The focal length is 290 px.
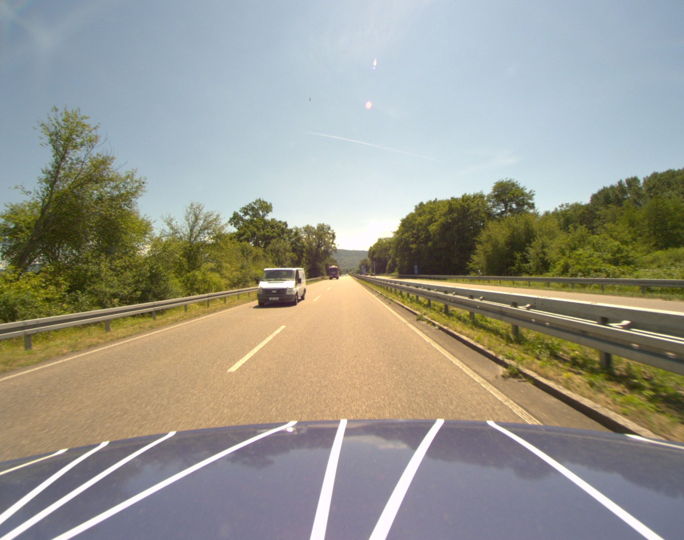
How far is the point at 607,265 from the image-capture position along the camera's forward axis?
18.0 meters

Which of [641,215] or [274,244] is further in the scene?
[641,215]

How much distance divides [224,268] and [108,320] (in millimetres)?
16125

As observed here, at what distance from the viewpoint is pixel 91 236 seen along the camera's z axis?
15582 millimetres

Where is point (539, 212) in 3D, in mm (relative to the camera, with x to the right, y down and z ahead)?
(28473, -8206, 41222)

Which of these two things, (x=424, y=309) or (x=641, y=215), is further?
(x=641, y=215)

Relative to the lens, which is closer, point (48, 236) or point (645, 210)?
point (48, 236)

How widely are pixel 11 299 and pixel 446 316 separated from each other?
1315 cm

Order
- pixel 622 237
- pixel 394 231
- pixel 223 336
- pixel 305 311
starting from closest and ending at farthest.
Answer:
pixel 223 336, pixel 305 311, pixel 622 237, pixel 394 231

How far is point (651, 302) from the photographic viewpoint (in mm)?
11532

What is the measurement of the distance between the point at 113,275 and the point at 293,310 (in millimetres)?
8531

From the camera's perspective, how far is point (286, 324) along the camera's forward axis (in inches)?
380

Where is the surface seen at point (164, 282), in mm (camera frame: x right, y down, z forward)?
(-9512, 653, 15386)

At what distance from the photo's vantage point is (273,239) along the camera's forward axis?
5019 cm

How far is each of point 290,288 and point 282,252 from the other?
35.8 meters

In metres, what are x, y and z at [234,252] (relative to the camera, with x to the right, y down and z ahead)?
(-11.25, -1.76, 29.83)

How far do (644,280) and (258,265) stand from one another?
34615 mm

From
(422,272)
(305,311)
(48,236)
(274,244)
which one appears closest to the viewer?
(305,311)

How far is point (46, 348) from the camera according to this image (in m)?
7.88

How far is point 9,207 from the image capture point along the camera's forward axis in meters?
17.0

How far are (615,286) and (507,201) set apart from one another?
3548 centimetres

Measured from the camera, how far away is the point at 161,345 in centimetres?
727

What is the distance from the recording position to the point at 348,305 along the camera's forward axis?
572 inches
